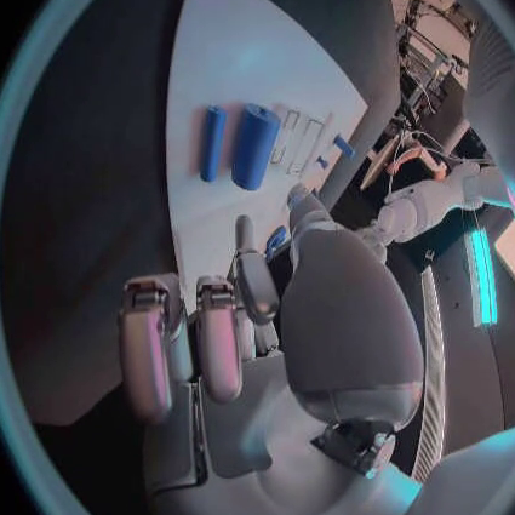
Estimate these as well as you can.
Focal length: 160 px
Along its longest axis, how long is the blue cylinder at x=258, y=127?
A) 3 centimetres B) 1 centimetre C) 6 centimetres
C)
